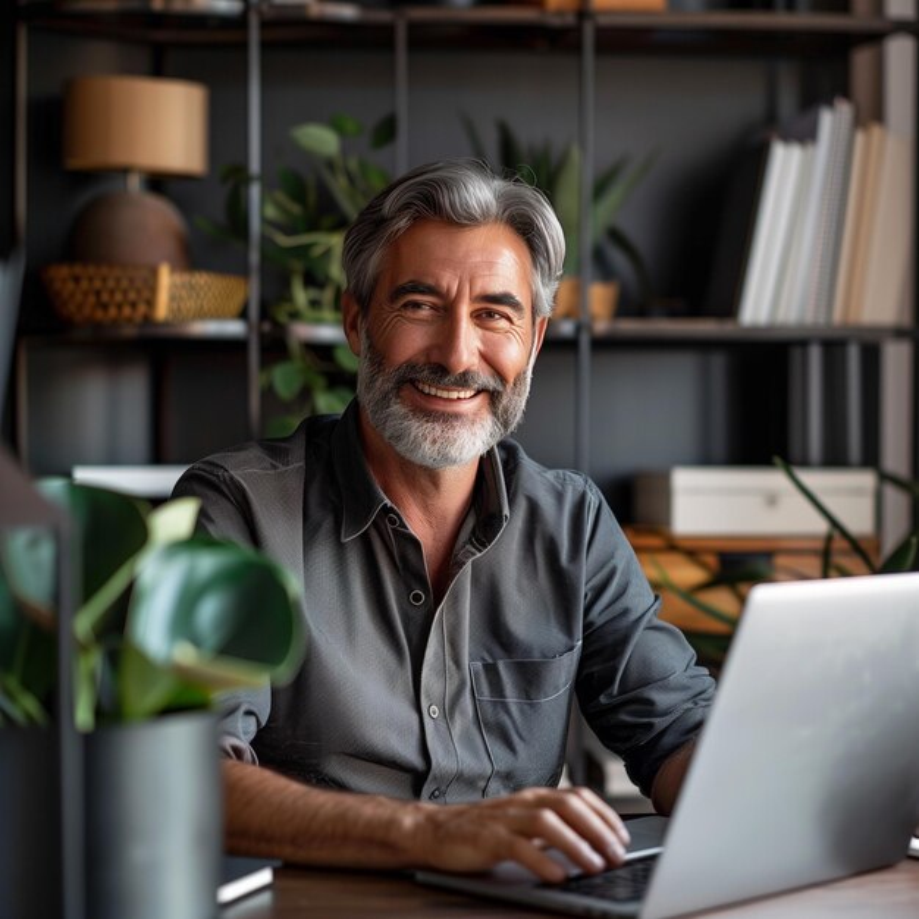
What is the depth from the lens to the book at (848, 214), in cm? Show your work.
Edges: (862, 128), (837, 324)
Real size parallel to the image plane ≈ 38.8 cm
Size in pixels = √((862 - 837)² + (324 - 128)²) = 198 px
Focal length ≈ 1590 px
Depth = focal length × real size / size in pixels = 1590 × 38.8 / 198 = 311.6 cm
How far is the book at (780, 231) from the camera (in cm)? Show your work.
Edges: (795, 141), (758, 324)
Real size parallel to the image plane ≈ 36.5 cm
Size in pixels = √((795 - 758)² + (324 - 141)²) = 187 px
Depth = focal length × real size / size in pixels = 1590 × 36.5 / 187 = 310.3 cm
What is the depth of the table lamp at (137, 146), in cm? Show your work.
Edges: (136, 76), (136, 266)
Real size parallel to the image plane ≈ 36.2 cm
Size in pixels = 266 - 76 = 190 px
Depth = focal length × real size / size in pixels = 1590 × 36.2 / 190 = 302.9 cm
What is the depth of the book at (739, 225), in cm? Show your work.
Edges: (758, 134), (716, 316)
Real size parallel to the image plane ≈ 37.9 cm
Size in pixels = √((758 - 716)² + (316 - 134)²) = 187 px
Depth = focal length × real size / size in pixels = 1590 × 37.9 / 187 = 322.3 cm
